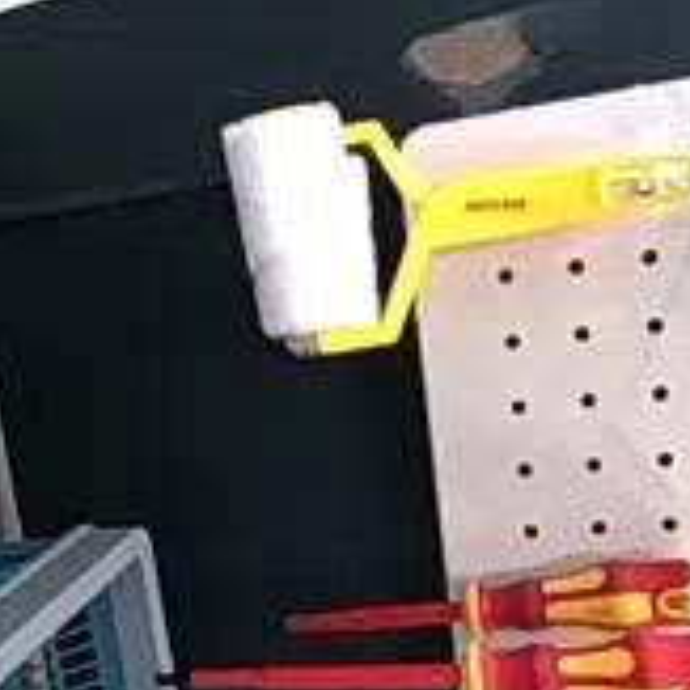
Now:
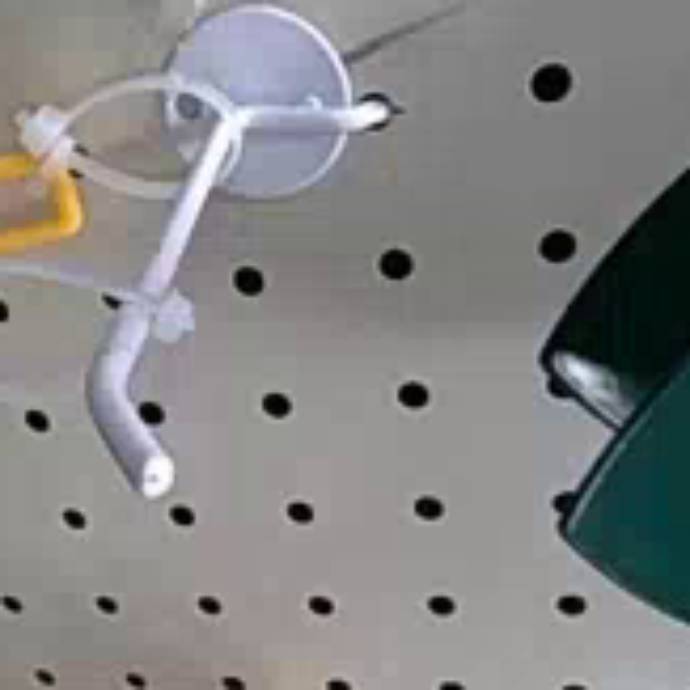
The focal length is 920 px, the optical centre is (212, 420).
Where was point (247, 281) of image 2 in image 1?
out of view
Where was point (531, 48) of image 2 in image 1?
out of view
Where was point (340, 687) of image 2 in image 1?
out of view
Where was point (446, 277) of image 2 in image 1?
out of view
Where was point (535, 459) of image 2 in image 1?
out of view
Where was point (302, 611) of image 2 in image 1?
out of view
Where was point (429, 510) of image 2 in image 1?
out of view
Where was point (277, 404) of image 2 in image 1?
out of view
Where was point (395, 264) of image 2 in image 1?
out of view
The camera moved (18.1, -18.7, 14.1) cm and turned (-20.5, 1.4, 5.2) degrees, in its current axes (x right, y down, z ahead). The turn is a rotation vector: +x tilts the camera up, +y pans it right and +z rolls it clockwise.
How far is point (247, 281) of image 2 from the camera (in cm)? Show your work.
Same point in image 1: out of view, so can't triangulate
Depth: about 18.7 cm
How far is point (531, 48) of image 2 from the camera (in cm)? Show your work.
Same point in image 1: out of view, so can't triangulate
Depth: about 14.9 cm
